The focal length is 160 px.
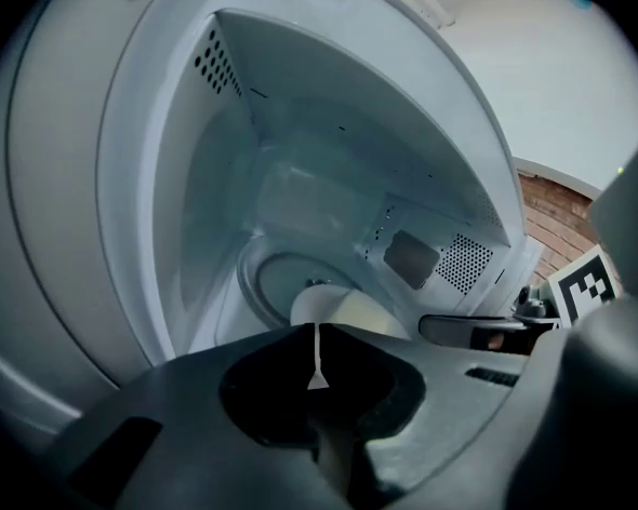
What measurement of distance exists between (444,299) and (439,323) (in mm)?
34

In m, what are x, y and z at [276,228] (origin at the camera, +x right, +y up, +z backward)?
(-0.087, 0.054, -0.322)

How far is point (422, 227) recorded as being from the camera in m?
0.248

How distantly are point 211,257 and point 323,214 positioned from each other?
234 mm

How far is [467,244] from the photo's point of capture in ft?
0.578

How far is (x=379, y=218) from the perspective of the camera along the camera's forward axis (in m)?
0.348

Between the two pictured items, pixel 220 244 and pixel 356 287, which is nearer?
pixel 220 244

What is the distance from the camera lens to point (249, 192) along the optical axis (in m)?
0.270

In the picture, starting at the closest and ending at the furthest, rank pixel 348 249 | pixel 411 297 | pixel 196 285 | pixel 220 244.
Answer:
pixel 196 285 < pixel 220 244 < pixel 411 297 < pixel 348 249

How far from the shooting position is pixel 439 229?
218 mm

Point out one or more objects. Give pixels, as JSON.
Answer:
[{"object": "glass turntable", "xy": [263, 283]}, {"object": "cream-coloured plate", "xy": [353, 313]}]

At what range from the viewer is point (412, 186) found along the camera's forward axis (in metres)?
0.216

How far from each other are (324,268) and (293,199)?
147 mm

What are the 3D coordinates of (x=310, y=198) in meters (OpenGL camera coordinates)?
(-0.016, 0.114, -0.314)

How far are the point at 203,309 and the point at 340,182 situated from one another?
0.986ft

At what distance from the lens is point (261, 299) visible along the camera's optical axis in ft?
0.576

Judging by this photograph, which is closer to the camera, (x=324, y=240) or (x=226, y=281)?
(x=226, y=281)

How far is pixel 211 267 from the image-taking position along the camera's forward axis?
16.5 cm
